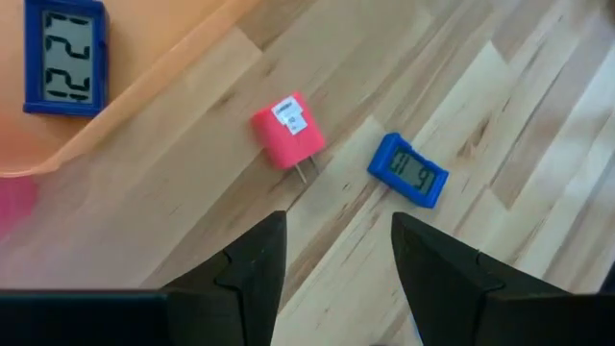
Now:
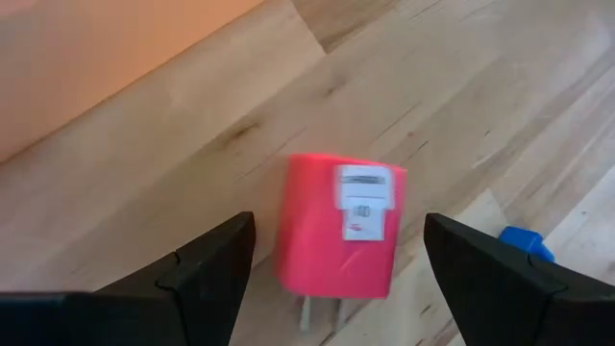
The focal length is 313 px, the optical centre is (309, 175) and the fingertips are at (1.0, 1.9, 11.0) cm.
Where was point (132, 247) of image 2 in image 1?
[185, 172]
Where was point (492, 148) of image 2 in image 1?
[369, 90]
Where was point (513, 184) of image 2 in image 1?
[386, 109]
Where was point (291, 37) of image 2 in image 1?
[242, 47]
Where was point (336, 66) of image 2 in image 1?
[269, 58]
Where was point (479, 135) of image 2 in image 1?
[359, 84]
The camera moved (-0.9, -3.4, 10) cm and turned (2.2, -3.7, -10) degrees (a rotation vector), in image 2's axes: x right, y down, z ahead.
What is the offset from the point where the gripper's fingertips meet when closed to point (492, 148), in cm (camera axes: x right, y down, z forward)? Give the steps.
Match in image 1: (369, 90)
Lens distortion: small
Without the rotation = (369, 90) rotated by (-2.2, 3.7, 10) degrees = (403, 115)
Disparity in x = 403 − 492 = -89 px
Pixels from centre = 403 − 309 = 94 px
Depth = (focal length × move right − pixels from centre × move ahead) / disparity = (313 × (-0.9) − 94 × 10) / (-89) = (-281.7 − 940) / (-89) = -1221.7 / (-89) = 13.7 cm
Right of the camera = (x − centre x) × depth / focal length = (492 − 309) × 13.7 / 313 = 8.0 cm
Down from the camera = (y − centre y) × depth / focal length = (148 − 175) × 13.7 / 313 = -1.2 cm
From the fingertips = (right, down, depth) − fingertips = (8.0, -1.2, 13.7) − (1.0, 1.9, 11.0) = (7.0, -3.1, 2.7) cm
Between the fingers? no
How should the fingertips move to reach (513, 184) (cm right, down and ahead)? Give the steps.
Match in image 1: (386, 109)
Lens distortion: small
Without the rotation = (386, 109) rotated by (-2.2, 3.7, 10) degrees = (417, 137)
Disparity in x = 417 − 513 = -96 px
Pixels from centre = 417 − 309 = 108 px
Depth = (focal length × move right − pixels from centre × move ahead) / disparity = (313 × (-0.9) − 108 × 10) / (-96) = (-281.7 − 1080) / (-96) = -1361.7 / (-96) = 14.2 cm
Right of the camera = (x − centre x) × depth / focal length = (513 − 309) × 14.2 / 313 = 9.3 cm
Down from the camera = (y − centre y) × depth / focal length = (184 − 175) × 14.2 / 313 = 0.4 cm
From the fingertips = (right, down, depth) − fingertips = (9.3, 0.4, 14.2) − (1.0, 1.9, 11.0) = (8.3, -1.5, 3.2) cm
Between the fingers? no
